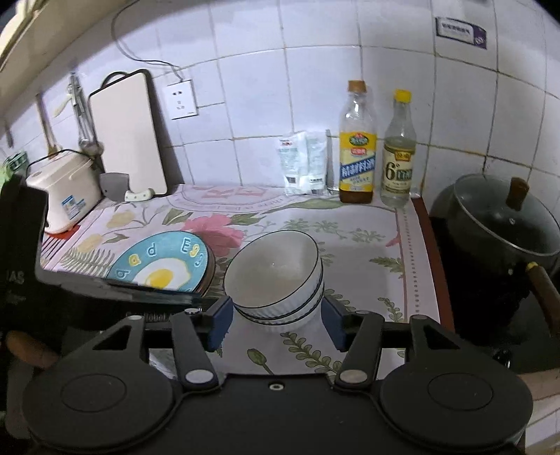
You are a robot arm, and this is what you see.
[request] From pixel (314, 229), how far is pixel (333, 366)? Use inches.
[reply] 10.6 inches
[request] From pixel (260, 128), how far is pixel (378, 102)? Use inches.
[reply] 10.5 inches
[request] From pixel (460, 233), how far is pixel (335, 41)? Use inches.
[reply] 16.8 inches
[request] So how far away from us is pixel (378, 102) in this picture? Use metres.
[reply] 0.442 metres
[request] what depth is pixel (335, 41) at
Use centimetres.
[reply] 38.6 centimetres
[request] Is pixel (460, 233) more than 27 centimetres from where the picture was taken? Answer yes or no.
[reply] yes
